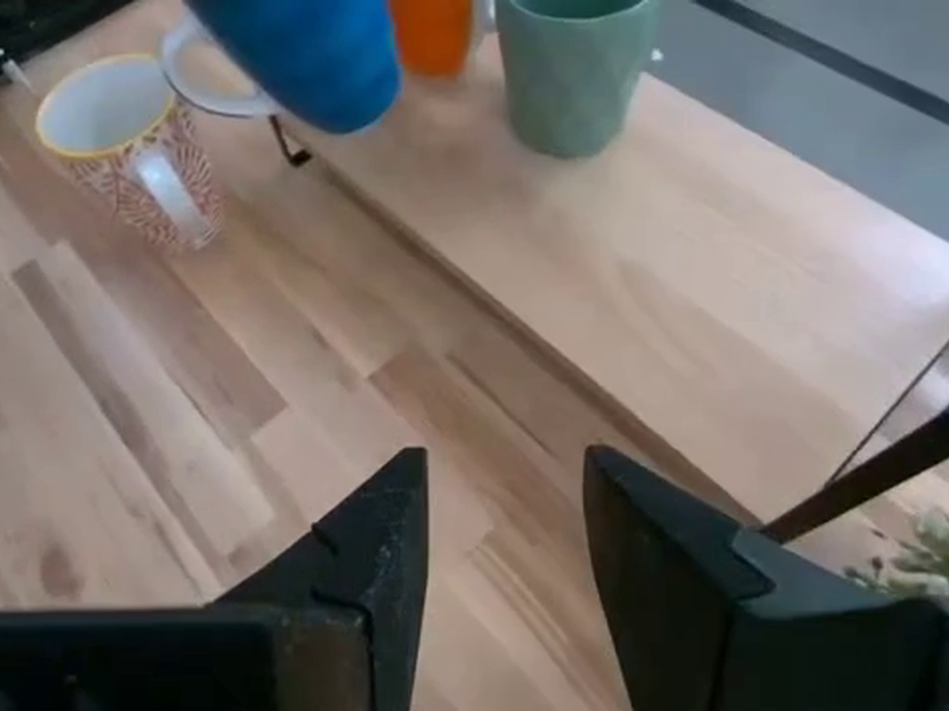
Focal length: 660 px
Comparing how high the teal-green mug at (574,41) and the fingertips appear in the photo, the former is higher.
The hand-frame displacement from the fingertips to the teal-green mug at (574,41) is 0.049 m to the right, 0.093 m up and 0.267 m forward.
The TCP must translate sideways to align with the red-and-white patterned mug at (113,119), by 0.213 m to the left.
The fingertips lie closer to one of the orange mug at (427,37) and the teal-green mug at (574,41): the teal-green mug.
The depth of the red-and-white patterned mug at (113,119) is 0.384 m.
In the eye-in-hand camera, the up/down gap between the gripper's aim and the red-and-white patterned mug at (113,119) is 0.057 m up.
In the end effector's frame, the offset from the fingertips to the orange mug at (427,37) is 0.028 m to the left, 0.105 m up and 0.365 m forward.
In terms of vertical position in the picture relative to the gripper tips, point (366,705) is further down.
